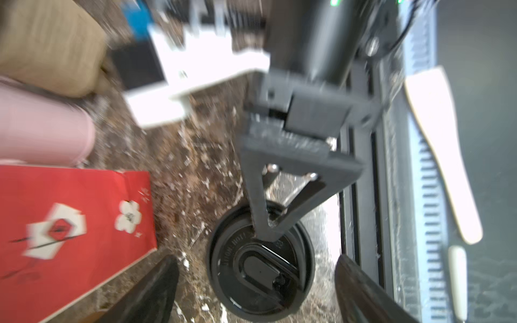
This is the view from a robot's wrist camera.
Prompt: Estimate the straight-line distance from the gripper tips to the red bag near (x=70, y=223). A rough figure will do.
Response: 171 mm

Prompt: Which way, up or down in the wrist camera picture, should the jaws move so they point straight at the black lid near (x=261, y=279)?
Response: Down

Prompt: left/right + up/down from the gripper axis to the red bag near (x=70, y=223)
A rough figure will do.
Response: Left by 160 mm, then down by 27 mm

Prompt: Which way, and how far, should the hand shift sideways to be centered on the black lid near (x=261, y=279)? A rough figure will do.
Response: Right by 4 mm

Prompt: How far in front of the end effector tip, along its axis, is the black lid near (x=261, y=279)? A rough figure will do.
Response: 19 mm

